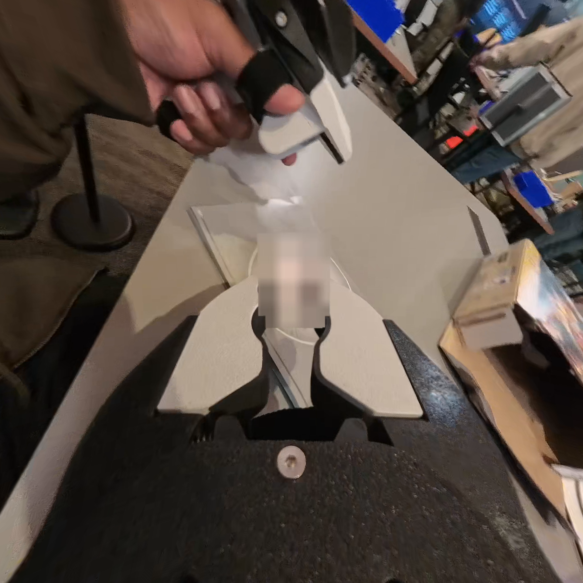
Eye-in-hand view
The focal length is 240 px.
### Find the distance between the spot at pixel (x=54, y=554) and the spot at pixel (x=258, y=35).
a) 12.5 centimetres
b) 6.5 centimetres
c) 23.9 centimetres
c) 23.9 centimetres

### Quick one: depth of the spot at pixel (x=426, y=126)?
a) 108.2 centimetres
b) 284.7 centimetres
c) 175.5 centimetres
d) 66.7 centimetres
c) 175.5 centimetres

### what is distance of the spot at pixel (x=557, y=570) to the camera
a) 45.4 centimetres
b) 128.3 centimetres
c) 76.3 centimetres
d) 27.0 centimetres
d) 27.0 centimetres

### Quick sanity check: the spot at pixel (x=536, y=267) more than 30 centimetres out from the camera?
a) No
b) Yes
b) Yes

